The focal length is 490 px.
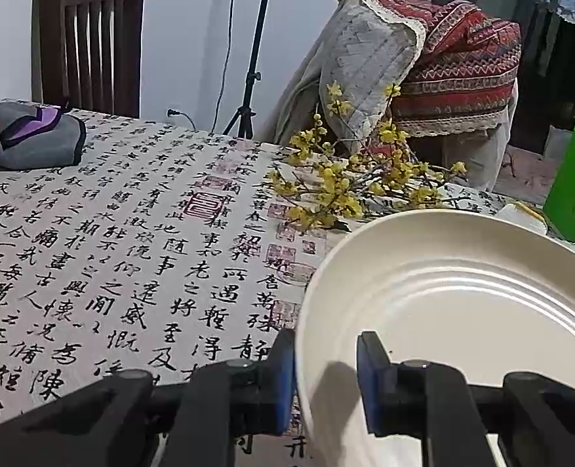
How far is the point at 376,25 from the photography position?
1019mm

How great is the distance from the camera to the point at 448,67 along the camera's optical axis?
1066mm

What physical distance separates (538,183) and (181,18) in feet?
8.62

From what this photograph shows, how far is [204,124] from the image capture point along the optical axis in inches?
74.07

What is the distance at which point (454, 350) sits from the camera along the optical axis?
0.19 m

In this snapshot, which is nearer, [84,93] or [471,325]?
[471,325]

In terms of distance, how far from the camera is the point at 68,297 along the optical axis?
35.4cm

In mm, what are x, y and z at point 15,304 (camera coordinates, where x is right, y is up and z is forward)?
(-209, -54, 332)

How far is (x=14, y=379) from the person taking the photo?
27.1 centimetres

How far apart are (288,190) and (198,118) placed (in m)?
1.39

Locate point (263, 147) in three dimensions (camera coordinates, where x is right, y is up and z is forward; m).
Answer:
(-0.036, 0.126, 0.711)

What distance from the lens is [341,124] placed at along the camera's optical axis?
101.5cm

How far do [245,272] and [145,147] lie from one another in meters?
0.30

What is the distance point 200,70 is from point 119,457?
1879 mm

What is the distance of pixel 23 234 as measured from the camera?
41.1 centimetres

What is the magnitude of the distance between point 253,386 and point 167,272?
321mm

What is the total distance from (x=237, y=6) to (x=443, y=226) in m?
1.68

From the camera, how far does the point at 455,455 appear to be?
6.5 cm

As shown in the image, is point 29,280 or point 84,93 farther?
point 84,93

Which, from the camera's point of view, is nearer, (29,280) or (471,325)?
(471,325)

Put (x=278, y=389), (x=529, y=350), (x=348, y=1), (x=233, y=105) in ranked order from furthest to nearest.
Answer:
(x=233, y=105) → (x=348, y=1) → (x=529, y=350) → (x=278, y=389)

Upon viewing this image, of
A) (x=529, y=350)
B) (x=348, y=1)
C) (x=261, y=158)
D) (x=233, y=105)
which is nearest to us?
(x=529, y=350)

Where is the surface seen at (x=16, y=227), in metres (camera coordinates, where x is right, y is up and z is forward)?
(-0.259, 0.004, 0.418)
